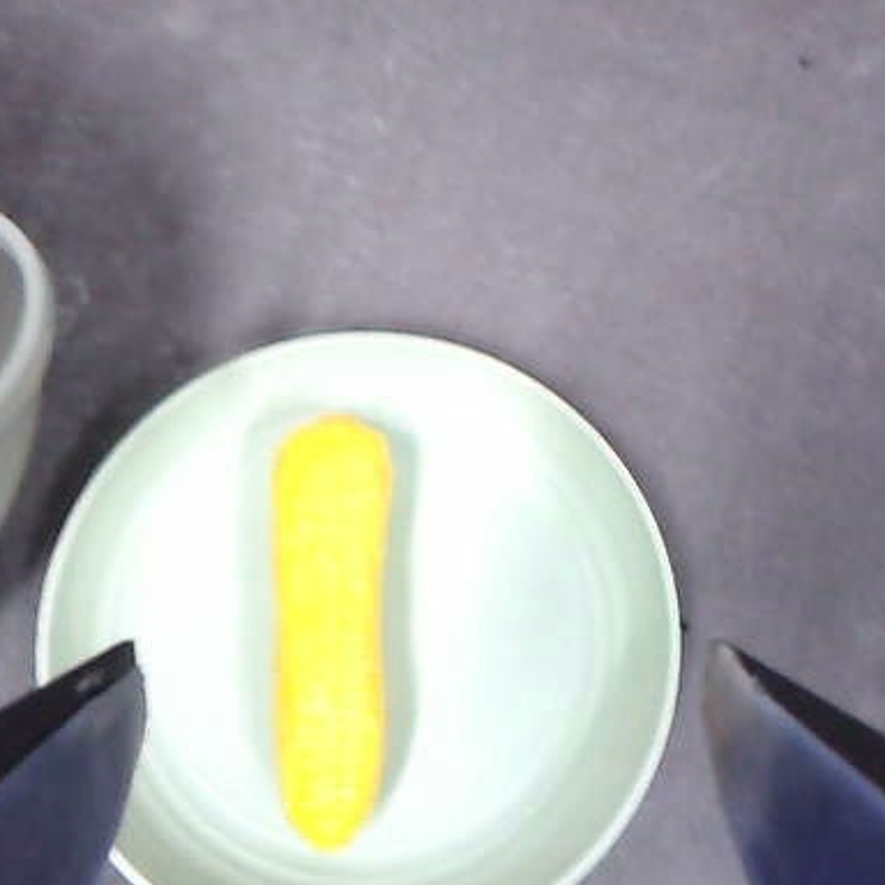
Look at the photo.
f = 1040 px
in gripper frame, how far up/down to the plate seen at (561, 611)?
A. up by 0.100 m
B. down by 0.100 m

B

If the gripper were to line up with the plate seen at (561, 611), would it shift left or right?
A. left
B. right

B

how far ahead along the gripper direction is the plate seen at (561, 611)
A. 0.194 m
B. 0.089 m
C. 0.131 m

A

